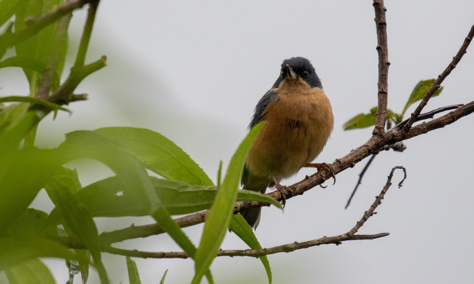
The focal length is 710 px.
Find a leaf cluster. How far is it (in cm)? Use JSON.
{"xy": [391, 114], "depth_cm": 47.8}
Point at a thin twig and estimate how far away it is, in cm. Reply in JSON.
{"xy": [282, 247], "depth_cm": 35.9}
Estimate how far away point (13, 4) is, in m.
0.300
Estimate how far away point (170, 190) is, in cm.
28.7
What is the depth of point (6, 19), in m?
0.301
